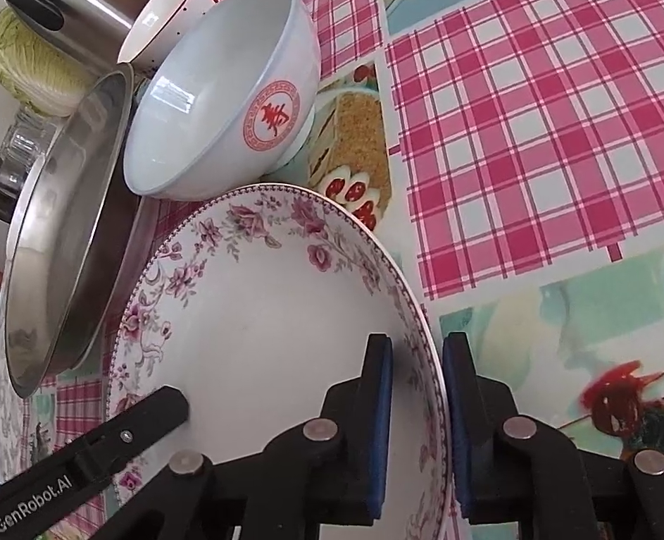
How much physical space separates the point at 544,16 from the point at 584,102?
4.8 cm

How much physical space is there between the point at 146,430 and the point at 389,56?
0.650 ft

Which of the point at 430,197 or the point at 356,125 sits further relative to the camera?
the point at 356,125

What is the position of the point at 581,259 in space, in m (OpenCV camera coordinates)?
(0.070, -0.002, 0.108)

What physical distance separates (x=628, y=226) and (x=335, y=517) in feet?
0.347

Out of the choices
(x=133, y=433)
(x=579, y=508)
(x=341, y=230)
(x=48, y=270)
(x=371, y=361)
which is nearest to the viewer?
(x=579, y=508)

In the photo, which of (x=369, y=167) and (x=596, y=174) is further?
(x=369, y=167)

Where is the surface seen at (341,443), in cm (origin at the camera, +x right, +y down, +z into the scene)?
(0.1, 3.4, 8.0)

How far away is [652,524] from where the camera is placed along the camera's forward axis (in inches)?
1.79

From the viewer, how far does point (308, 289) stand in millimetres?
156

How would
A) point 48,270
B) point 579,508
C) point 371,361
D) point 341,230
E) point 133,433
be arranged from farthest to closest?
point 48,270 → point 133,433 → point 341,230 → point 371,361 → point 579,508

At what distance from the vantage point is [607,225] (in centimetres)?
10.5

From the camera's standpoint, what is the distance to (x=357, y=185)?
16.8 centimetres

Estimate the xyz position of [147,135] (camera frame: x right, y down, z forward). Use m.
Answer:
(-0.099, -0.066, 0.203)

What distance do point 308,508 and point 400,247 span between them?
0.327 feet

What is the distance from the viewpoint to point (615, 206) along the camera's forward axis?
0.342ft

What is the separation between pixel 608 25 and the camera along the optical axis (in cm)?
11.5

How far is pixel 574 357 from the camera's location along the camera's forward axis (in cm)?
10.3

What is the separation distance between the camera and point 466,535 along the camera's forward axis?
0.107m

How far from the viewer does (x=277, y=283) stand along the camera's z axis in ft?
0.544

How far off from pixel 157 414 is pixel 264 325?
2.67 inches

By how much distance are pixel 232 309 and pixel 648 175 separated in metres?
0.164

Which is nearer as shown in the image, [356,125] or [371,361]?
[371,361]
